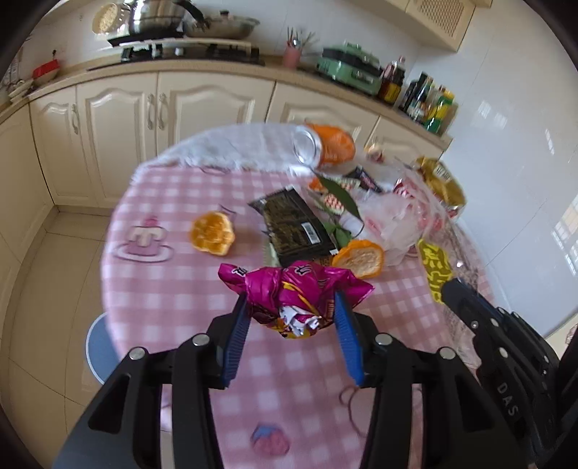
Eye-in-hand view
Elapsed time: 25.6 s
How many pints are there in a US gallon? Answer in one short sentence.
There are 8 pints in a US gallon.

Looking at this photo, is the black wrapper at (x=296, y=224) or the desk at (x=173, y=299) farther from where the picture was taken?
black wrapper

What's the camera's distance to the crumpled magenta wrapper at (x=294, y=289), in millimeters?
110

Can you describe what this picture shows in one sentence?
A robot gripper holds a crumpled shiny magenta wrapper over a kitchen table with a pink checked cloth, where various wrappers, a can and other items are lying.

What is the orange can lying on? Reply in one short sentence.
The orange can is lying on the table.

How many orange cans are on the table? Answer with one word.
One

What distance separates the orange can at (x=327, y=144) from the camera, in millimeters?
281

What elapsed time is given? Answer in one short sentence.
The elapsed time given is 25.6 s.

